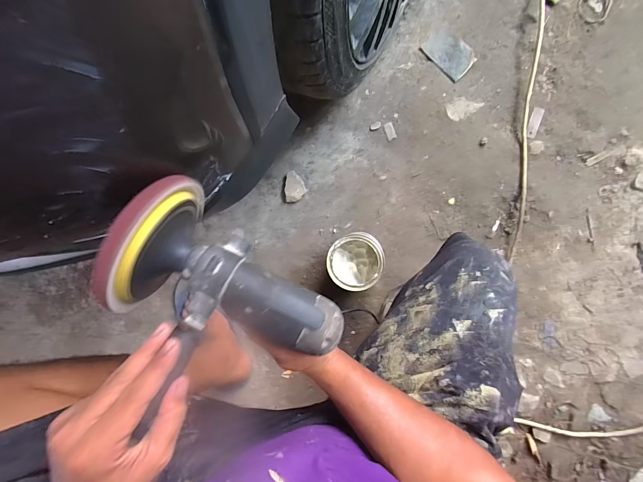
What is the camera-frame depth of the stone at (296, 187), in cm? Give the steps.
Edges: (293, 170), (293, 203)
Real size across the line of sight ~ 7.6 cm
Apparent size = 203 - 170 = 33 px
Focal length ~ 330 px
Distance = focal length * real size / apparent size = 330 * 7.6 / 33 = 76.0 cm
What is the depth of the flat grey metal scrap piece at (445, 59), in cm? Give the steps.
Edges: (431, 36), (468, 71)
Real size across the line of sight ~ 10.9 cm
Apparent size = sqrt((468 - 431)**2 + (71 - 36)**2) = 51 px
Distance = focal length * real size / apparent size = 330 * 10.9 / 51 = 70.5 cm
